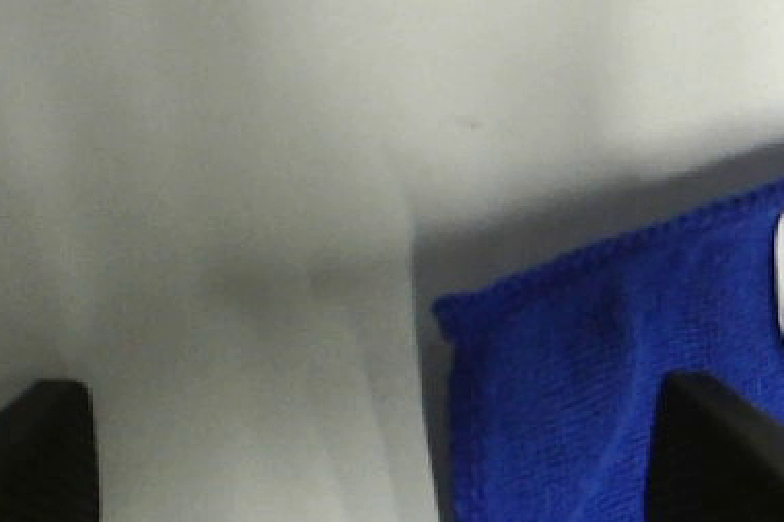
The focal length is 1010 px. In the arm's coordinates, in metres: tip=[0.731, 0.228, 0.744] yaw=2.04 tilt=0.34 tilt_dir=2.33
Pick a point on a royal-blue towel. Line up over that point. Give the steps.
Royal-blue towel: pixel (566, 348)
Where the gripper would land: (326, 391)
Error right in the picture ≈ 0.033 m
Error up in the picture ≈ 0.003 m
Picture right, in the arm's axes = (cos(yaw), sin(yaw)) = (cos(2.04), sin(2.04)) = (-0.452, 0.892)
Picture up, in the arm's axes = (-sin(yaw), cos(yaw)) = (-0.892, -0.452)
Move = error right × picture right + error up × picture up = 0.033 × (-0.452, 0.892) + 0.003 × (-0.892, -0.452) = (-0.018, 0.028) m
New position = tip + move = (0.731, 0.228) + (-0.018, 0.028) = (0.713, 0.256) m
Distance to move = √((-0.018)² + 0.028²) = 0.033 m
Lined up already (within 0.02 m)? 0.033 ≥ 0.02, so no
